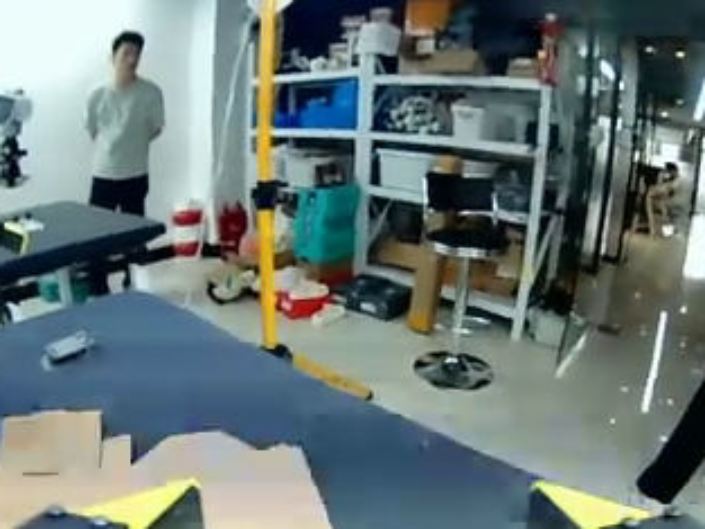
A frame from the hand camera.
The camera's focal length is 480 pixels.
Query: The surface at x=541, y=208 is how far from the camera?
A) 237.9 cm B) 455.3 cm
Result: A
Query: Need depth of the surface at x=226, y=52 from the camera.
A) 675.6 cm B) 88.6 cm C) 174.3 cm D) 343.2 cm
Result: D
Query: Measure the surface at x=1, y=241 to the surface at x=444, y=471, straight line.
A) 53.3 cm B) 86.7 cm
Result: A
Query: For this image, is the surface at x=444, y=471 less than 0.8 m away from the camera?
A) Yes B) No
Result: A
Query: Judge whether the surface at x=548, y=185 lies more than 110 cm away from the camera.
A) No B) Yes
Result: B
